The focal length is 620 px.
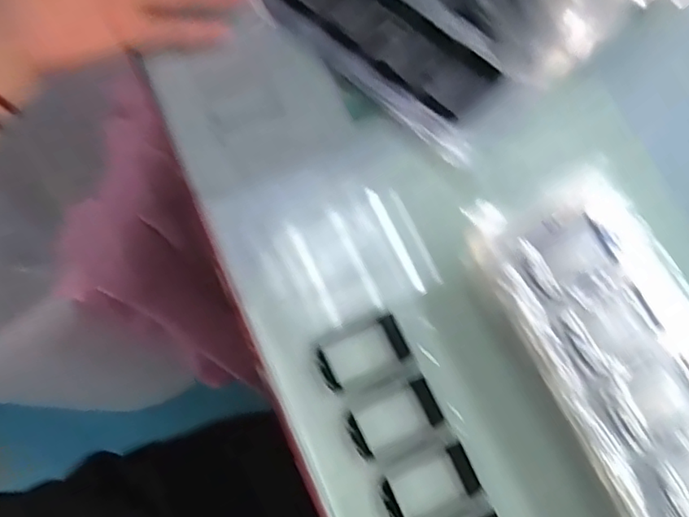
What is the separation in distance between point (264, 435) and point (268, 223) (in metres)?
0.247

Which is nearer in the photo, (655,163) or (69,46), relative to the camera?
(69,46)

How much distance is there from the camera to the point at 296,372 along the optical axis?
354 mm

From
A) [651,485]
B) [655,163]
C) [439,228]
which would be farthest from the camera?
[655,163]

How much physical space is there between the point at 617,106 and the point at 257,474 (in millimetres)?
452

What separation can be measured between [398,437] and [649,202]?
14.49 inches

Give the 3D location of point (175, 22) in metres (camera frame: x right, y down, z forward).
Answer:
(-0.103, -0.146, 0.426)

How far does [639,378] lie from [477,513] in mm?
111

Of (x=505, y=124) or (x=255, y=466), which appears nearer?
(x=505, y=124)

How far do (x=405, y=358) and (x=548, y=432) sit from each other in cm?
10.0

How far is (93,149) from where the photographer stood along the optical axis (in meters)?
0.532

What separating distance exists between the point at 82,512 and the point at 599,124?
1.786 feet

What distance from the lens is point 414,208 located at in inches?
15.58

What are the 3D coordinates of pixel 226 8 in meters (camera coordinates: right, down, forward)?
(-0.073, -0.159, 0.432)

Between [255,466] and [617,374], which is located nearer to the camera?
[617,374]

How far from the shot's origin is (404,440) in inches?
13.10

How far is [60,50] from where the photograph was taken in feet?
1.353

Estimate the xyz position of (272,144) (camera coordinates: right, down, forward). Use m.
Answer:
(-0.043, -0.070, 0.409)

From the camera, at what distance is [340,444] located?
0.335m

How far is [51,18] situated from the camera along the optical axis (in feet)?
1.321

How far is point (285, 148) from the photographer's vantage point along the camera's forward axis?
1.340ft

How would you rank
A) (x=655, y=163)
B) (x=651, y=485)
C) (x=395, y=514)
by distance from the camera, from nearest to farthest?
(x=651, y=485)
(x=395, y=514)
(x=655, y=163)

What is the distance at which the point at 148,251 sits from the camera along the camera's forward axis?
2.016 ft
